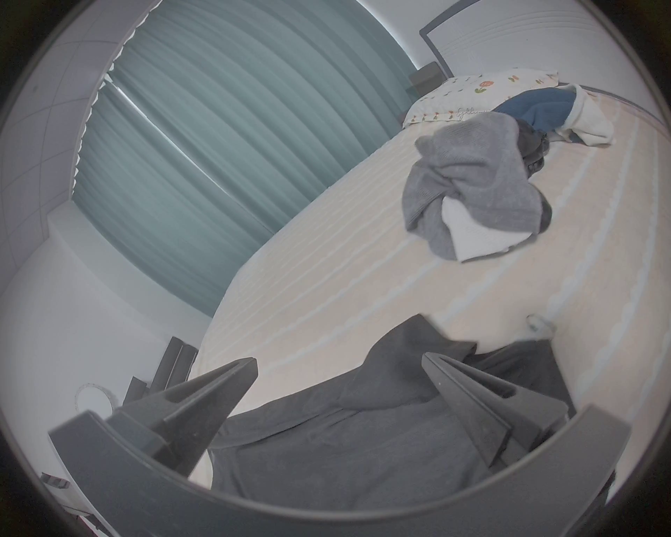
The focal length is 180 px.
What's the range from the camera to the point at (x=411, y=303)? (Unit: cm) Reply in plain English. Its depth is about 23.0 cm.
What's the distance from my viewpoint to the point at (x=192, y=143)? (Unit: cm) Reply in plain English. That's 99.6 cm.
In this picture, how far from the camera is the point at (x=294, y=416)? (Unit: cm) Reply in plain English. Roughly 21.6 cm.
Determine the distance from the point at (x=294, y=416) to the point at (x=433, y=293). (Unit: cm) Reply in plain English. Approximately 26.1 cm.
what depth is the point at (x=433, y=293) at
(Unit: cm) Reply in plain English. Somewhere near 21.7 cm.
Please report the distance between the lens and the point at (x=194, y=270). (Unit: cm) Reply in plain English. Roughly 171.5 cm.
Say the depth of the point at (x=240, y=113). (Unit: cm) Reply in plain English. The depth is 93.8 cm.
